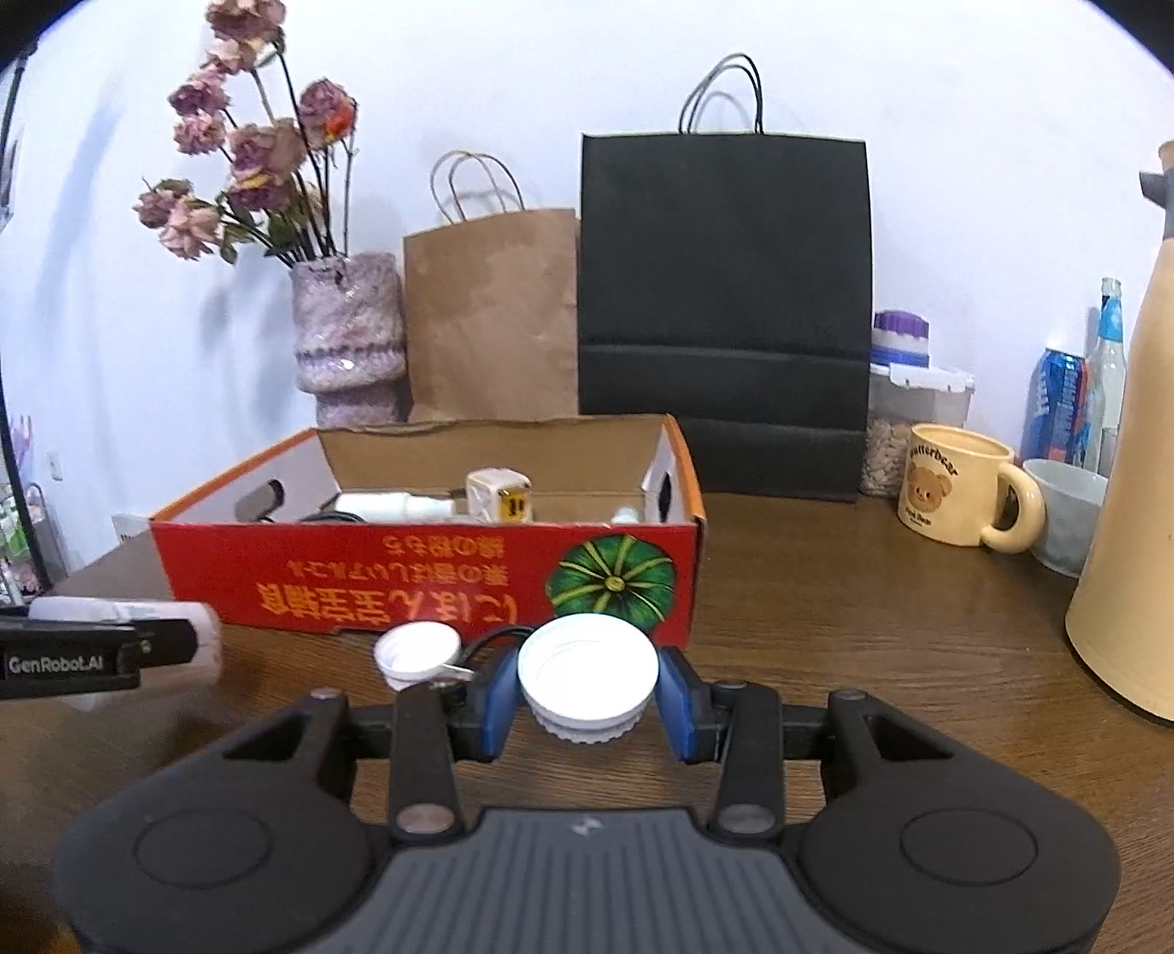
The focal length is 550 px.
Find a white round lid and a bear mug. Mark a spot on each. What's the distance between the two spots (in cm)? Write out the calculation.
White round lid: pixel (588, 679), depth ≈ 12.7 cm
Bear mug: pixel (954, 485), depth ≈ 34.5 cm
Gap in the image plane ≈ 28.5 cm
Depth gap = 34.5 − 12.7 = 21.8 cm
Total distance = √(gap in the image plane² + depth gap²) = √(28.5² + 21.8²) = 35.9 cm
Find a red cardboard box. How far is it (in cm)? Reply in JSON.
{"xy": [426, 580], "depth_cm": 25.3}
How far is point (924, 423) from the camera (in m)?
0.411
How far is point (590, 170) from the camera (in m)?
0.401
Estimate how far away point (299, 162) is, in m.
0.388
